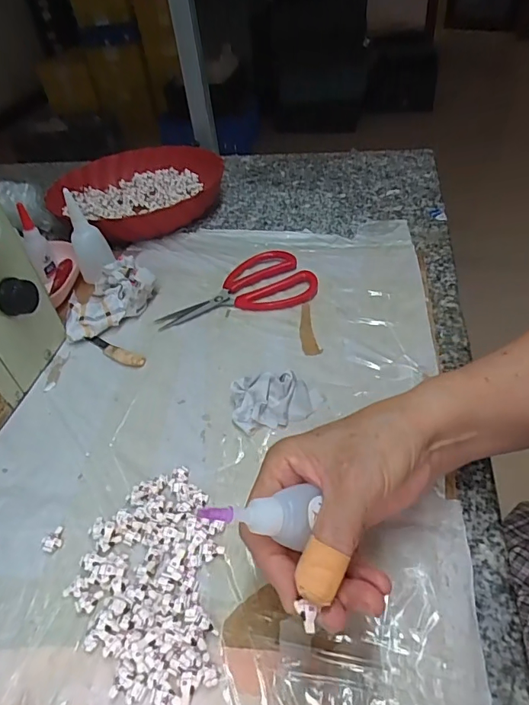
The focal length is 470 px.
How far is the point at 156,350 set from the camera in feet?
1.447

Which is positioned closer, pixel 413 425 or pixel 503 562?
pixel 413 425

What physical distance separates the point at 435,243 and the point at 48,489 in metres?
0.476

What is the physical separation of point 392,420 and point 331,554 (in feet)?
0.250

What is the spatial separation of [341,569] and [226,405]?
189 millimetres

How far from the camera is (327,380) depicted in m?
0.388

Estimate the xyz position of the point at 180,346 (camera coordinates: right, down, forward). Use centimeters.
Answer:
(-8.0, -0.5, 44.2)

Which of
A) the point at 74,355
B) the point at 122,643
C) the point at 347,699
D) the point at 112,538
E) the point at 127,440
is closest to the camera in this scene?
the point at 347,699

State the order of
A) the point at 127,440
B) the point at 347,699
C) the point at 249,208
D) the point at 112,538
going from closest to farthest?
the point at 347,699 < the point at 112,538 < the point at 127,440 < the point at 249,208

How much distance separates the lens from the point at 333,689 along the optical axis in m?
0.237

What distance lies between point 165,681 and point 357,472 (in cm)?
15.0

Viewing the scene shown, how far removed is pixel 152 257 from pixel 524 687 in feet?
1.700

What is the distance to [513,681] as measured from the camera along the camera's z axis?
9.39 inches

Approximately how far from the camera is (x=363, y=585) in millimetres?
217

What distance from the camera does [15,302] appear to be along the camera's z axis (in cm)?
39.1

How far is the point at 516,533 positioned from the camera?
397 millimetres

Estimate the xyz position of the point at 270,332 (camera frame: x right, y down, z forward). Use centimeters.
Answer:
(0.5, -1.9, 44.4)

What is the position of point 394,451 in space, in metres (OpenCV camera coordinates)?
(0.066, 0.050, 0.235)

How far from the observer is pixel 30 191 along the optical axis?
0.648 metres

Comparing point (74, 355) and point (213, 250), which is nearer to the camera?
point (74, 355)

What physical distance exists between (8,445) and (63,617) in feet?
0.516

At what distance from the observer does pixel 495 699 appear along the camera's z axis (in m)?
0.235

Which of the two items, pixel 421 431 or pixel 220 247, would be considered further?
pixel 220 247
